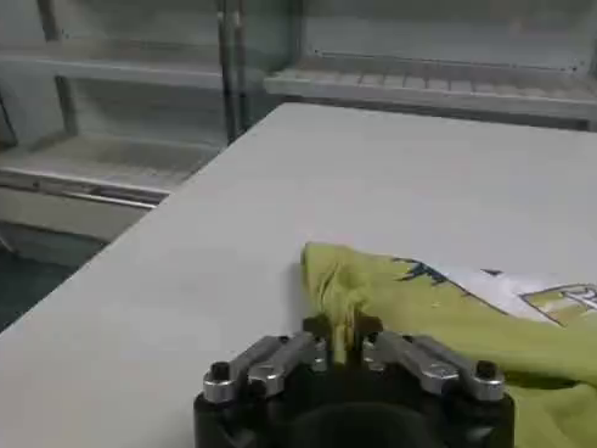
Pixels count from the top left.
Camera-to-green fabric seen at column 558, row 353 range? Give it in cm. Use a full sentence.
Answer: From the lens, the green fabric seen at column 558, row 353 is about 19.4 centimeters away.
Please determine how far apart point column 153, row 199 and point column 88, row 94 are. Give it in cm. Use a full sentence.
Answer: Point column 88, row 94 lies at a distance from point column 153, row 199 of about 65.7 centimeters.
Could you figure out which of point column 279, row 313 and point column 469, row 239 is farther away? Use a full sentence.
Answer: Comparing how far point column 279, row 313 and point column 469, row 239 are from the camera, the farther is point column 469, row 239.
Quick one: how much further out is point column 88, row 94 than point column 153, row 199? Give it in cm. Use a full sentence.
Answer: Point column 88, row 94 sits deeper in the scene than point column 153, row 199, by 32.6 centimeters.
How far does the camera sit from point column 13, row 345? Give it in cm. Use a full sentence.
Answer: The depth of point column 13, row 345 is 22.3 centimeters.
